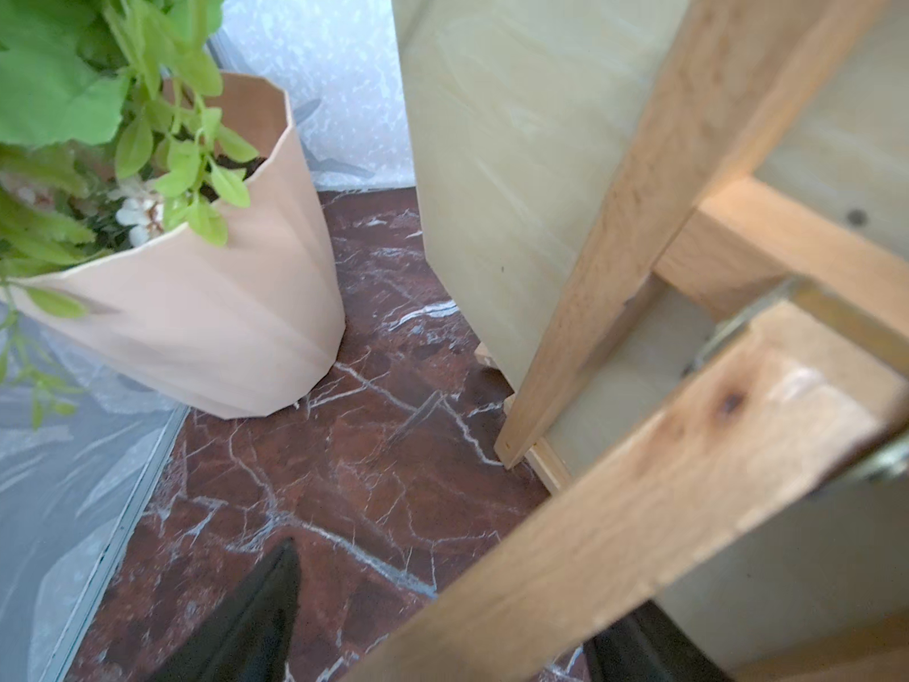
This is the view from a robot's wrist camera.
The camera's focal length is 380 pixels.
The forward distance from the fingertips along the approach axis to the pale wooden board at (526, 79) is 0.079m.
Compared with the fingertips, the wooden strip at (753, 53) sits off to the side by 0.044m to the right.
The left-right offset of the pale wooden board at (526, 79) with respect to the end effector is 0.028m to the right.
In gripper coordinates, the offset from the fingertips to the slat at (750, 237) is 0.053m to the right, 0.073m up and 0.003m forward.
